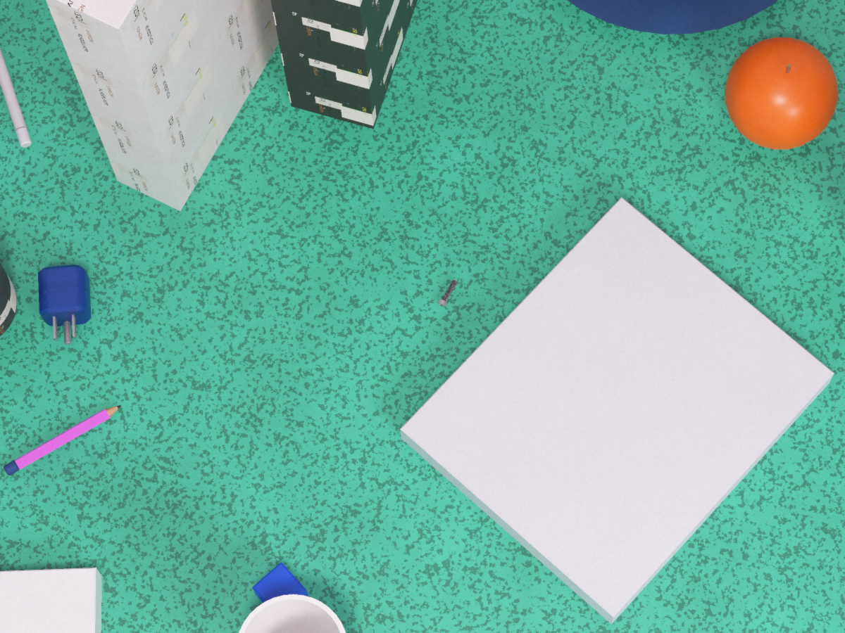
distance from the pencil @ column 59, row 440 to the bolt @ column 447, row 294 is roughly 1 foot
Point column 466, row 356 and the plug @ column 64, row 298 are 1 foot apart.
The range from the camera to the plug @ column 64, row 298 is 5 feet.
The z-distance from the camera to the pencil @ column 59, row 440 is 5 feet.
